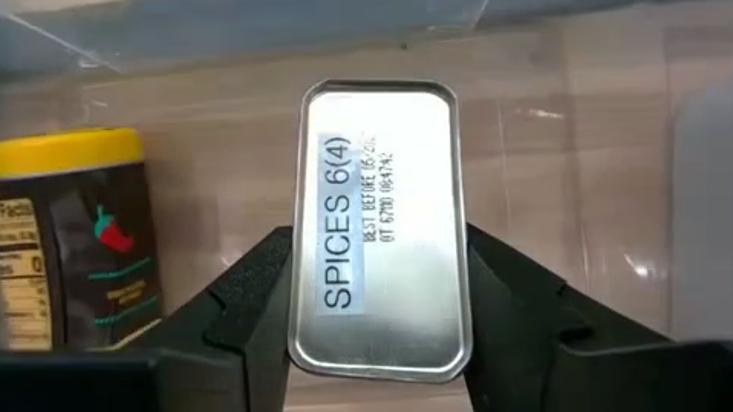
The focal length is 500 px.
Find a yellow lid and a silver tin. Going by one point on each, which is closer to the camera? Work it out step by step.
Yellow lid: pixel (78, 150), depth ≈ 15.7 cm
Silver tin: pixel (381, 314), depth ≈ 8.6 cm
Comparison: 8.6 < 15.7
Answer: silver tin
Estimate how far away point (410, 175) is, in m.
0.094
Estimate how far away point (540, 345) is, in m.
0.062
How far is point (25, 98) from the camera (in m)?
0.207
